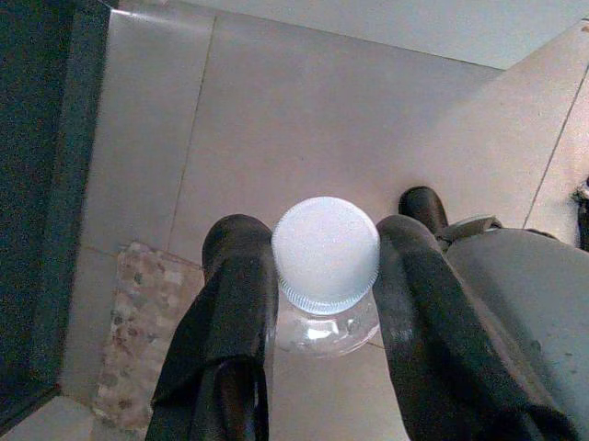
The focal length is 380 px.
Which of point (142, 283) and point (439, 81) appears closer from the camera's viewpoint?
point (439, 81)

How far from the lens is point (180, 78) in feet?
2.15

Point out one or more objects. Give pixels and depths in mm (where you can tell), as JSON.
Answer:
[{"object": "white cap", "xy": [327, 253], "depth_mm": 89}, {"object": "clear bottle", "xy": [327, 277]}, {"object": "tiled floor", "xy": [304, 120], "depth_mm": 622}]

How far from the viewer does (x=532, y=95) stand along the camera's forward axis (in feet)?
1.83

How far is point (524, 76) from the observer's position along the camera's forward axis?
554mm

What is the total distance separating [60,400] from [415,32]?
94.2 cm

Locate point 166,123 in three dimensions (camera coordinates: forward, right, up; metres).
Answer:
(0.673, -0.236, 0.174)

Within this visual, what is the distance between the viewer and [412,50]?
0.57m

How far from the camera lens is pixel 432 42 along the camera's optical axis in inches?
20.94

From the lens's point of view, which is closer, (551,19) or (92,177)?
(551,19)

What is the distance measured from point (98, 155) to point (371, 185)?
19.96 inches

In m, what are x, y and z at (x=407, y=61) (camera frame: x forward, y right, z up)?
(0.575, 0.167, 0.245)

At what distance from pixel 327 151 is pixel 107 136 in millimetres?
412

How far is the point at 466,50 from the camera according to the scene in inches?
20.76

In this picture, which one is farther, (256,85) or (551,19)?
(256,85)

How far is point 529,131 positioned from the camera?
0.56 metres

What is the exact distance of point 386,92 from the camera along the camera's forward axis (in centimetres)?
58.8

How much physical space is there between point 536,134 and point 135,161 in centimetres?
67.1
